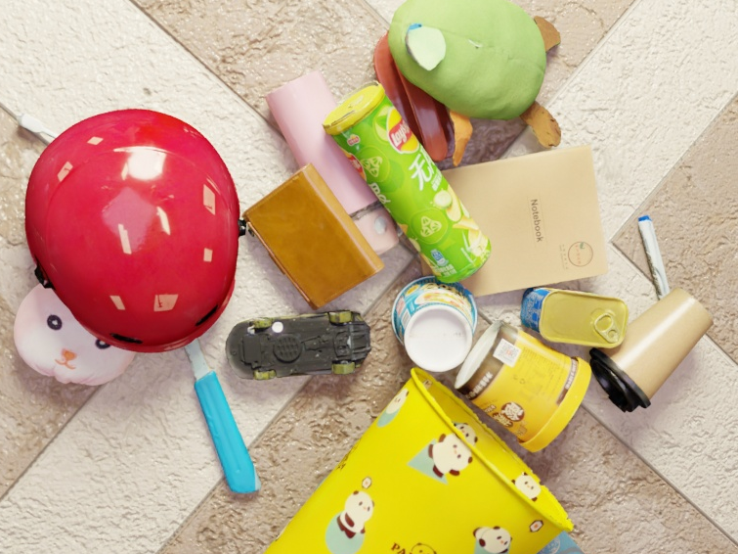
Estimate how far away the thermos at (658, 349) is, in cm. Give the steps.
Edges: (603, 389), (709, 312)
Real size across the line of sight ≈ 15.1 cm
Size in pixels = sqrt((709 - 603)^2 + (389 - 312)^2) = 131 px
Focal length ≈ 900 px
Distance from the camera = focal length * real size / size in pixels = 900 * 15.1 / 131 = 103.7 cm
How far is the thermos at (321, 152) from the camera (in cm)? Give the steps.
Edges: (289, 82), (382, 253)
Real size across the line of sight ≈ 20.8 cm
Size in pixels = sqrt((382 - 289)^2 + (253 - 82)^2) = 195 px
Distance from the camera = focal length * real size / size in pixels = 900 * 20.8 / 195 = 96.0 cm
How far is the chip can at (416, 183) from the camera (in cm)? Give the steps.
Edges: (348, 97), (471, 276)
Real size across the line of sight ≈ 22.4 cm
Size in pixels = sqrt((471 - 348)^2 + (276 - 97)^2) = 217 px
Distance from the camera = focal length * real size / size in pixels = 900 * 22.4 / 217 = 92.9 cm
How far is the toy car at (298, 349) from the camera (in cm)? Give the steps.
Edges: (226, 350), (371, 340)
Real size across the line of sight ≈ 15.8 cm
Size in pixels = sqrt((371 - 226)^2 + (350 - 340)^2) = 145 px
Distance from the camera = focal length * real size / size in pixels = 900 * 15.8 / 145 = 98.1 cm
